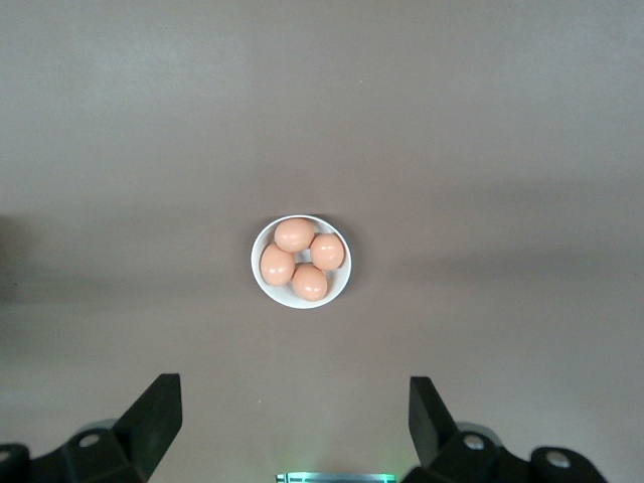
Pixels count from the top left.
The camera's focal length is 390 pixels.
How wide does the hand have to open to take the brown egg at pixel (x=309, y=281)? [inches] Around 1.6in.
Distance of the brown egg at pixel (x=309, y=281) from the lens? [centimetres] Around 46.7cm.
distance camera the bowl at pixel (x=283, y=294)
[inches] Around 19.0in.
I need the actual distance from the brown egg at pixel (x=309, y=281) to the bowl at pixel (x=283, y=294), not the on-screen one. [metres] Around 0.041m.
